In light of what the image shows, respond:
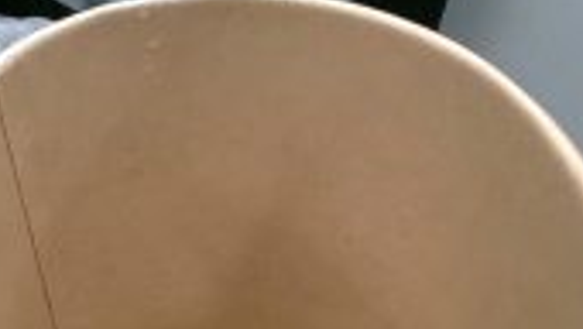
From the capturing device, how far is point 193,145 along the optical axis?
0.379 feet

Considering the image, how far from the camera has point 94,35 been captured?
3.56 inches

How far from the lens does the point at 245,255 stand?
13.7cm

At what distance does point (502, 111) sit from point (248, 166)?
0.04 meters

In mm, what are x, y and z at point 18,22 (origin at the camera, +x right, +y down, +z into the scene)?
(-121, -64, 319)

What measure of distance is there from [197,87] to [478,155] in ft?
0.13

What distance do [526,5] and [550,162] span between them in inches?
65.22

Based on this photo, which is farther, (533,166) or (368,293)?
(368,293)

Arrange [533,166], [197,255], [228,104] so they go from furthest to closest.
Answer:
1. [197,255]
2. [228,104]
3. [533,166]

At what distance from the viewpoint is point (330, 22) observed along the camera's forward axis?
9.8 centimetres

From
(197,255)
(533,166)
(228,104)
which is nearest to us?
(533,166)

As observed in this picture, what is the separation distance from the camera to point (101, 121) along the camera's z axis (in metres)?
0.10

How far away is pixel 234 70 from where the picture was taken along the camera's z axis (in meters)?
0.11

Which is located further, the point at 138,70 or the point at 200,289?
the point at 200,289

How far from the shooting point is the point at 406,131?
0.10m

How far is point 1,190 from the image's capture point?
0.282 feet

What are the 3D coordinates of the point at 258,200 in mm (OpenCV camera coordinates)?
(-6, 6, 126)

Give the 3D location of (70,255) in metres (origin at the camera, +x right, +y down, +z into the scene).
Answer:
(-0.035, 0.014, 0.112)

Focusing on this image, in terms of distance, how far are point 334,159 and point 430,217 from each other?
0.02 m

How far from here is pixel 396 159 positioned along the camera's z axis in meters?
0.10

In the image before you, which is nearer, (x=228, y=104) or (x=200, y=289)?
(x=228, y=104)

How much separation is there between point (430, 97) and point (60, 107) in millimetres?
46

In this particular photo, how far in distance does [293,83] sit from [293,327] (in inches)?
2.30
